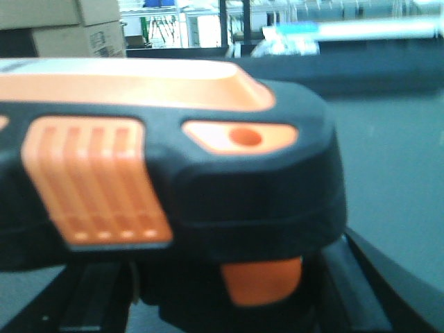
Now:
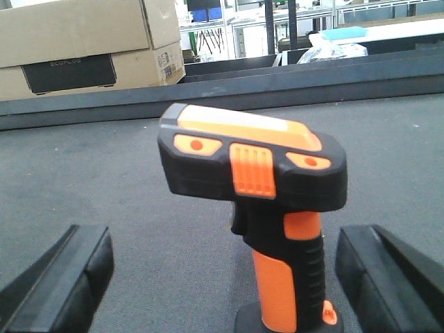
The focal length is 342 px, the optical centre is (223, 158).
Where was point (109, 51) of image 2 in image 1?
[29, 25]
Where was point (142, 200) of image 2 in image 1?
hidden
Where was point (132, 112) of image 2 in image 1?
hidden
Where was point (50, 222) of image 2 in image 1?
out of view
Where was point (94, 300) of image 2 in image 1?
on the gripper
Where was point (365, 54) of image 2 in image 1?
[318, 53]
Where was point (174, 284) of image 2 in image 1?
out of view
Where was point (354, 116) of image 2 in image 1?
hidden
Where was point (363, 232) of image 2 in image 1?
on the gripper
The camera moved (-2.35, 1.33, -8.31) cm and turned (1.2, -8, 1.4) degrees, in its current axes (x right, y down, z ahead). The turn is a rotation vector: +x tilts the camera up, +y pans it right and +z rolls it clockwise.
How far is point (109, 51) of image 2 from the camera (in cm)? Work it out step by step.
In image 1: (29, 25)
Lens distortion: small
Corrected for the turn = (29, 25) rotated by (-1.2, 8, -1.4) degrees = (86, 45)
Shift in x = 86 - 109 = -23 px
Pixels from centre = 86 - 223 = -137 px
Depth = (focal length × move right - pixels from centre × move ahead) / shift = (342 × (-2.35) - (-137) × (-8.31)) / (-23) = (-803.7 - 1138.47) / (-23) = -1942.17 / (-23) = 84.4 cm
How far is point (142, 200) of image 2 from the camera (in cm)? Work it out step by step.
In image 1: hidden, so can't triangulate
Estimated depth ≈ 49.1 cm
